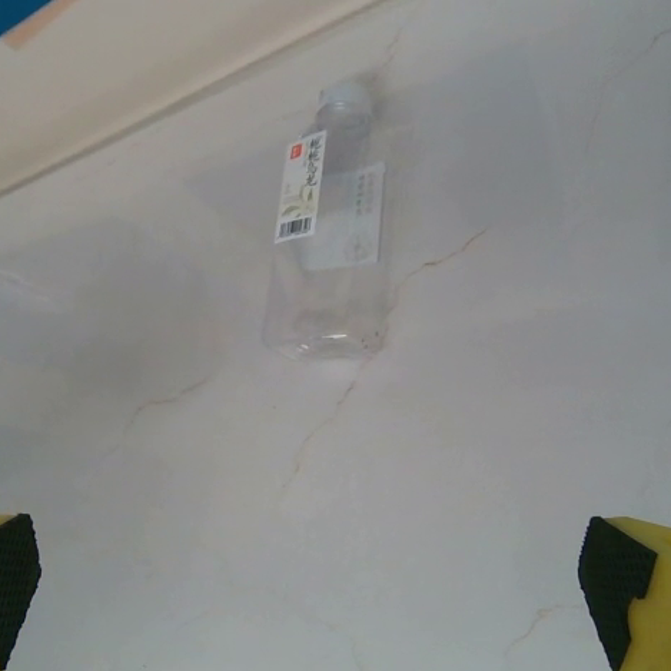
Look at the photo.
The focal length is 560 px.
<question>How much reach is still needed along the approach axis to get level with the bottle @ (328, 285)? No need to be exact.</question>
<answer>31 cm in the pointing direction.</answer>
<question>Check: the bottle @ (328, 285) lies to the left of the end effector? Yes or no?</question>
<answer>no</answer>
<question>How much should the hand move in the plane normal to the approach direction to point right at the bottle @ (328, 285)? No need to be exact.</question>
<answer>Go 1 cm to the right and 7 cm down.</answer>
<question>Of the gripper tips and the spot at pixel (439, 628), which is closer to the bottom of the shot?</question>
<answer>The spot at pixel (439, 628) is nearer the bottom of the shot than the gripper tips.</answer>
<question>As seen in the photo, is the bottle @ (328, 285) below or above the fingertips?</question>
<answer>In the photo, the bottle @ (328, 285) is above the fingertips.</answer>
